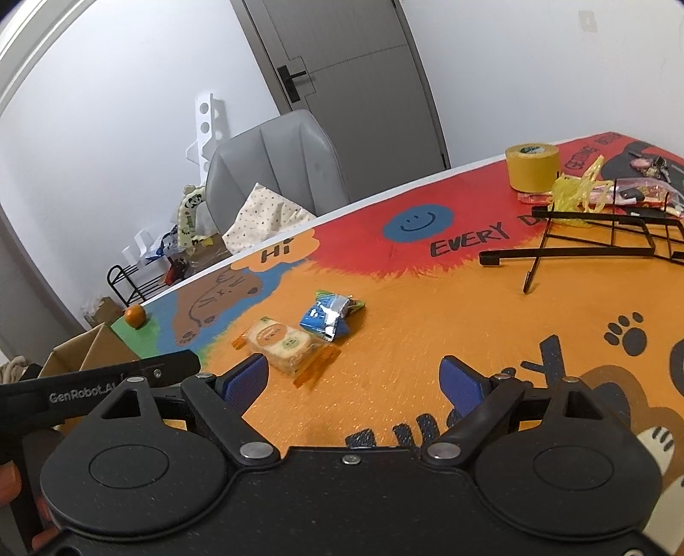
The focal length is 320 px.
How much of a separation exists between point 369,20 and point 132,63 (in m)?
1.43

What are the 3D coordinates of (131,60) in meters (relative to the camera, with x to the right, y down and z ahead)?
(-1.323, -1.343, 1.220)

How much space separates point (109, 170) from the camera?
5.188 feet

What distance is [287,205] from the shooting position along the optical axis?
97.4cm

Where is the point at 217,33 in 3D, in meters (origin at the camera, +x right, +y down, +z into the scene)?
(-0.751, -1.403, 1.273)

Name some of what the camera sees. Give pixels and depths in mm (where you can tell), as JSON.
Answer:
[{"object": "black wire rack", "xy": [599, 240]}, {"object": "yellow tape roll", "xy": [532, 167], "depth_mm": 345}]

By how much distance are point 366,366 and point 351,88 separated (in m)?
1.78

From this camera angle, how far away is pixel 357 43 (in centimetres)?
143.2

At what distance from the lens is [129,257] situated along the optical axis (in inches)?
66.21

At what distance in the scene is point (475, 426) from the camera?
6.6 cm

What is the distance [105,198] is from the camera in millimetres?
1678

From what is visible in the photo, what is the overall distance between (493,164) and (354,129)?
146.0 cm

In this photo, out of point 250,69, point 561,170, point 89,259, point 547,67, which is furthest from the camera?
point 89,259

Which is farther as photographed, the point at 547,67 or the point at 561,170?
the point at 547,67

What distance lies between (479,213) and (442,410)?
0.864ft

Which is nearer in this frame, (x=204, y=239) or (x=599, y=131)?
(x=599, y=131)

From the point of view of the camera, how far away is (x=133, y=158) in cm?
157.8

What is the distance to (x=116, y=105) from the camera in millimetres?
1357
